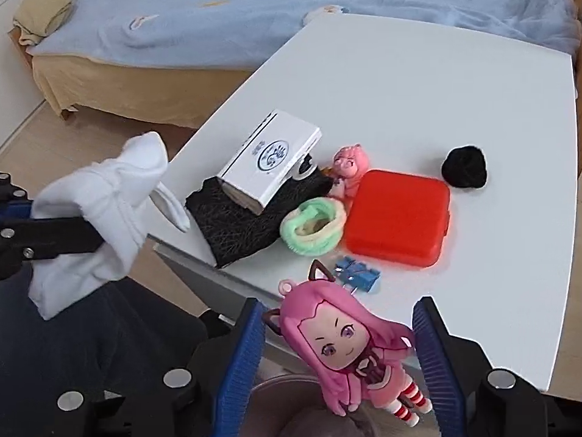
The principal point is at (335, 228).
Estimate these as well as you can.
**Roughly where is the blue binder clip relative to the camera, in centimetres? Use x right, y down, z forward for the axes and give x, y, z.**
[1.3, 3.7, 22.8]

